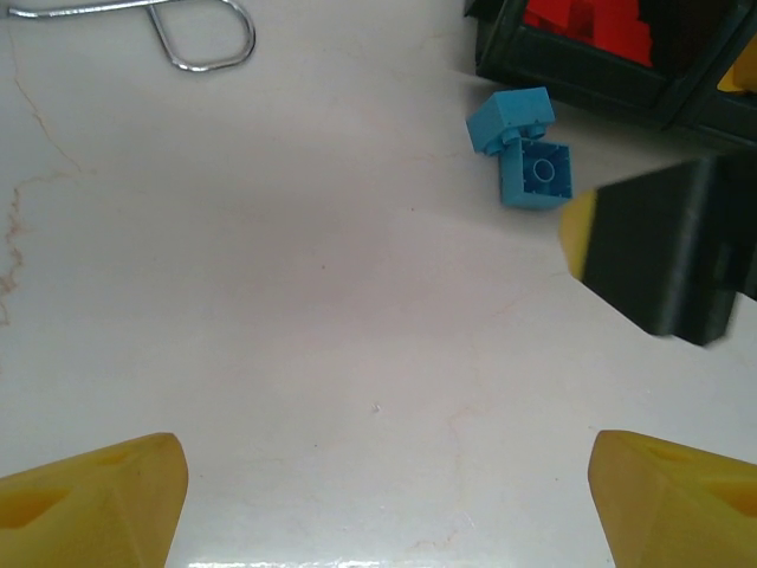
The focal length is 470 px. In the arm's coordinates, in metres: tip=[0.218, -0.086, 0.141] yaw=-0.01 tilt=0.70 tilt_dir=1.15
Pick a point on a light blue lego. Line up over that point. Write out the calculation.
Light blue lego: at (522, 113)
Going straight down, the gripper lands at: (297, 408)
Offset right in the image ≈ 0.105 m
Offset up in the image ≈ 0.144 m
Image right, in the arm's axes = (cos(yaw), sin(yaw)) = (cos(-0.01), sin(-0.01)) = (1.000, -0.010)
Image up, in the arm's axes = (-sin(yaw), cos(yaw)) = (0.010, 1.000)
Move = offset right × image right + offset up × image up = 0.105 × (1.000, -0.010) + 0.144 × (0.010, 1.000) = (0.106, 0.143) m
Target = tip + move = (0.218, -0.086) + (0.106, 0.143) = (0.324, 0.057) m
Distance to move = √(0.106² + 0.143²) = 0.178 m
Lined up before the move (within 0.02 m)? 0.178 ≥ 0.02, so no
